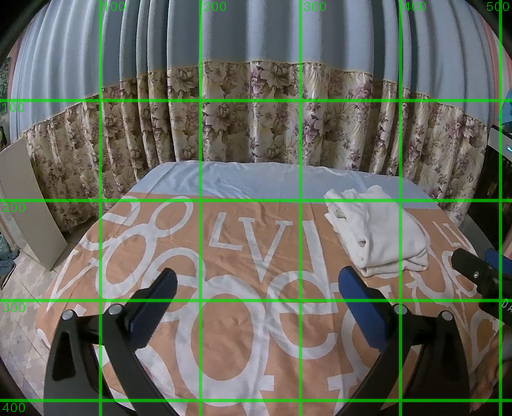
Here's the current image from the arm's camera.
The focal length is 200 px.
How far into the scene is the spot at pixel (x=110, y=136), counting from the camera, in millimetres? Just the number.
768
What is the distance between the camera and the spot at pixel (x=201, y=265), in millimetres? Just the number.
306
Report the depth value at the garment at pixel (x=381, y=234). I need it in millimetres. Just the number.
296
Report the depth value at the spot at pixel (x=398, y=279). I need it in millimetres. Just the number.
267
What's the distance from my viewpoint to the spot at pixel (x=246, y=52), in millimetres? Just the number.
627
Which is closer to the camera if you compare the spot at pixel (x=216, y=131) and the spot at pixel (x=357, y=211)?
spot at pixel (x=357, y=211)
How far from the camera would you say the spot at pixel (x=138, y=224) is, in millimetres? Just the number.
385
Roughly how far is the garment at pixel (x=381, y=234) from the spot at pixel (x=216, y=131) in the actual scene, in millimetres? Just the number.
707
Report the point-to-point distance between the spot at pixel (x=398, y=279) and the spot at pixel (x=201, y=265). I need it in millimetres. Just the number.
346
